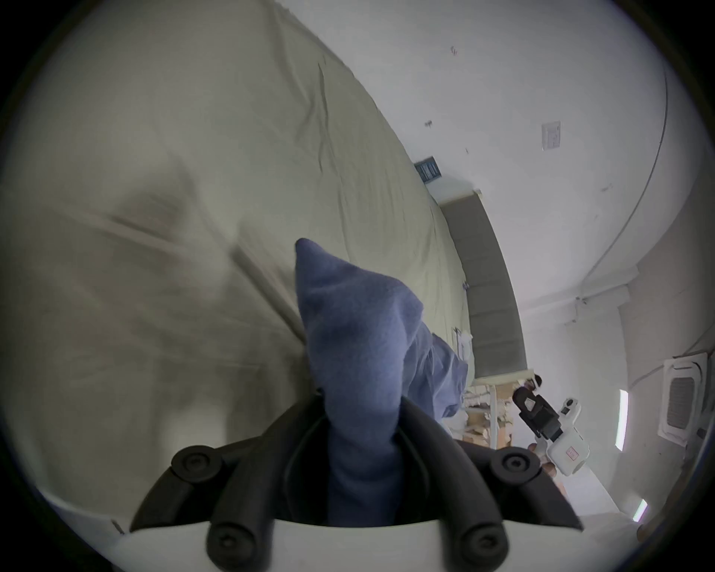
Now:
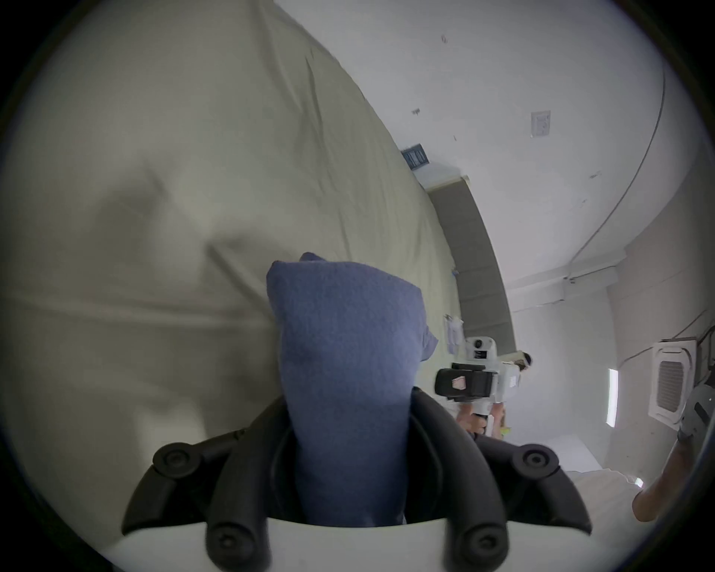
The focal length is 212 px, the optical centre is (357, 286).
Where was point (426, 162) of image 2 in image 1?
[438, 175]
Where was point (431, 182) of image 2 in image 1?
[443, 196]
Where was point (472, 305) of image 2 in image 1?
[482, 321]
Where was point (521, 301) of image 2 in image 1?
[534, 324]
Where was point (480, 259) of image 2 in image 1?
[491, 273]
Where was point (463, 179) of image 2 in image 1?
[475, 193]
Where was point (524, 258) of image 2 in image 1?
[537, 278]
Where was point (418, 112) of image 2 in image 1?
[430, 124]
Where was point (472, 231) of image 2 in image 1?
[484, 245]
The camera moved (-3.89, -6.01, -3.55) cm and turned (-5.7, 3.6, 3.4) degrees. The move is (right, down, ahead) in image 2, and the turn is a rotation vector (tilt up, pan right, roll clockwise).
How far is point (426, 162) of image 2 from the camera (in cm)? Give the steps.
Same point in image 1: (438, 175)
Lens distortion: too large to triangulate
Estimated depth ~ 115.6 cm
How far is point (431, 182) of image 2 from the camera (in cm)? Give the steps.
Same point in image 1: (443, 196)
Lens distortion: too large to triangulate
Estimated depth ~ 132.5 cm
